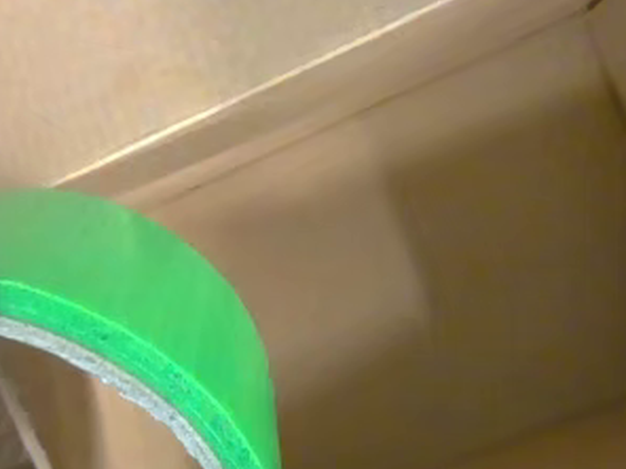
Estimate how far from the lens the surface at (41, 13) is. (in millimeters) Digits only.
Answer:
160
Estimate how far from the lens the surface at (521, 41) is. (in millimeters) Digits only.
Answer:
240
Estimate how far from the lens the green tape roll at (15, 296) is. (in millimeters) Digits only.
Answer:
71
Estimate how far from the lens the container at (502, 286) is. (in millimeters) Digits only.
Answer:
245
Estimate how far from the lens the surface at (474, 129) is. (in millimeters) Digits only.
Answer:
243
